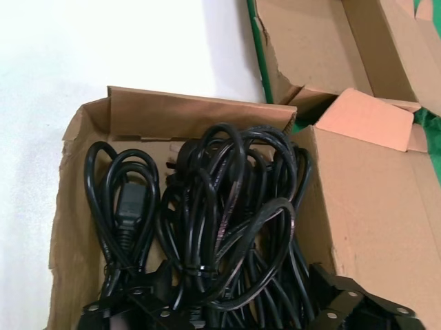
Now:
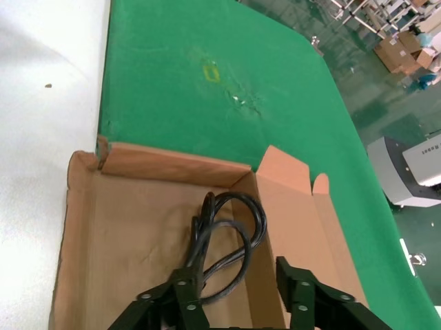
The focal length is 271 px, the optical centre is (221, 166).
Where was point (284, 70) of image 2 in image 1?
out of view
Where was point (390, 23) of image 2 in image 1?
out of view
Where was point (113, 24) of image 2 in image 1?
out of view
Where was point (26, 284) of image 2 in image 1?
[223, 31]
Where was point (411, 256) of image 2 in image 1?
out of view
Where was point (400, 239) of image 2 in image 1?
out of view
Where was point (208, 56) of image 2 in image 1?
out of view
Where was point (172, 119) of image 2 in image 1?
out of view
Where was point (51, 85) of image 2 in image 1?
out of view
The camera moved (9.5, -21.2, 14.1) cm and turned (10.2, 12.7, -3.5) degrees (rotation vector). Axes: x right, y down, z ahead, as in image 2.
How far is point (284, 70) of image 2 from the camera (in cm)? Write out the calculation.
Same point in image 1: out of view, so can't triangulate
Depth ≈ 63.3 cm
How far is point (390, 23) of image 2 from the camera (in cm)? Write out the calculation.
Same point in image 1: out of view, so can't triangulate
Depth ≈ 438.7 cm
